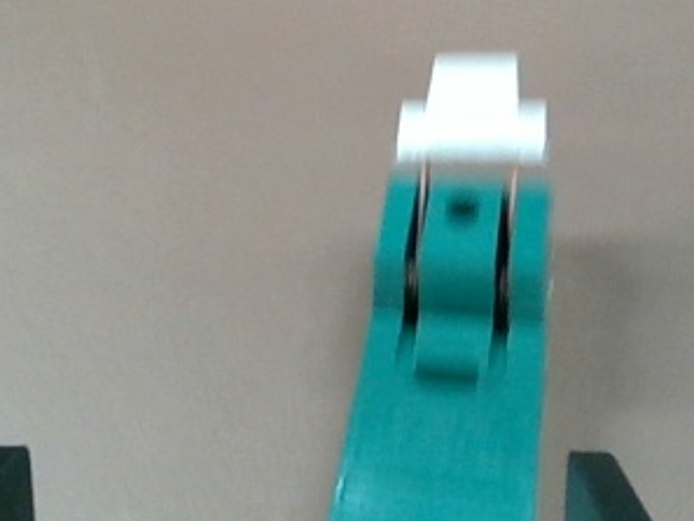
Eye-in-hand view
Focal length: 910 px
1. How much is the distance from the spot at (239, 272) to the spot at (129, 181)? Answer in centimetres. Leave out the unit.
6.1
2. The spot at (681, 358) is how far from the camera? Answer in centimetres. Leave out the unit.
24.4
3. Please report the distance between the lens and the spot at (321, 94). Answer in centimetres. Leave out the unit.
32.8
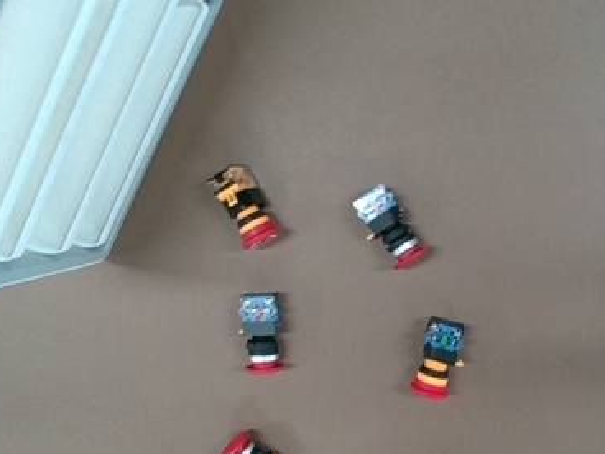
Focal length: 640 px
4. How much is the distance from the spot at (207, 229) to the spot at (46, 17)? Answer in centimetres. Leave out the unit.
27.7
5. The spot at (207, 229) is how far from the camera? Answer in centimetres. Leave out the unit.
65.0
6. Please report the distance between the lens and the spot at (46, 17). Answer in centimetres. Leave out the unit.
41.0
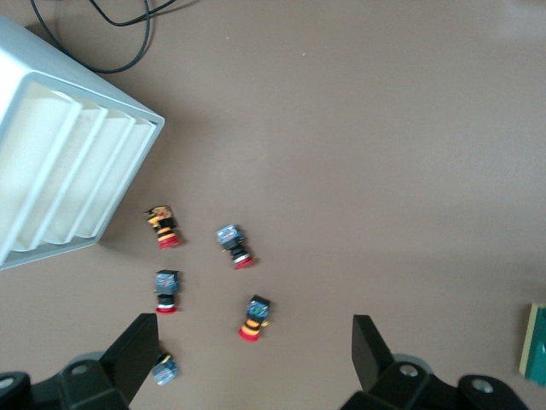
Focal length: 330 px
7. How much is the distance from the spot at (523, 272) to the spot at (125, 79)? Answer in centimetres. Leave out the unit.
77.2
8. The spot at (24, 291) is how far from the camera? Answer in centimetres. Leave out the unit.
68.9
9. Please report the distance between the lens and the spot at (525, 149). Answer in centimetres. Leave out the unit.
52.1
